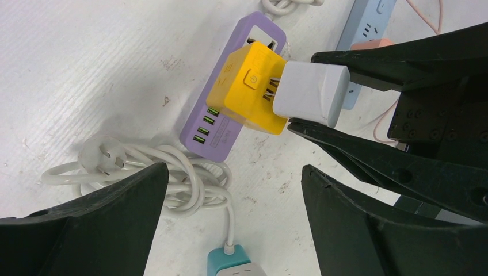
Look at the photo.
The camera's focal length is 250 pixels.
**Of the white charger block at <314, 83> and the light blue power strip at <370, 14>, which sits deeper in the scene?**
the light blue power strip

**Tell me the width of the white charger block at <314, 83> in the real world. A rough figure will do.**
46 millimeters

